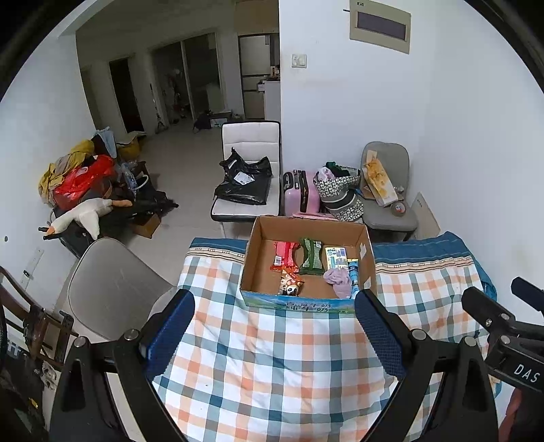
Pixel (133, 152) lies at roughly 286.3 cm from the camera.
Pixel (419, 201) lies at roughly 119.8 cm from the camera.
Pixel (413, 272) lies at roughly 59.7 cm from the camera.
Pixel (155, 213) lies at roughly 178.4 cm from the camera.
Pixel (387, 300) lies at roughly 54.5 cm from the camera.
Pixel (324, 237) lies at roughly 67.7 cm from the camera.
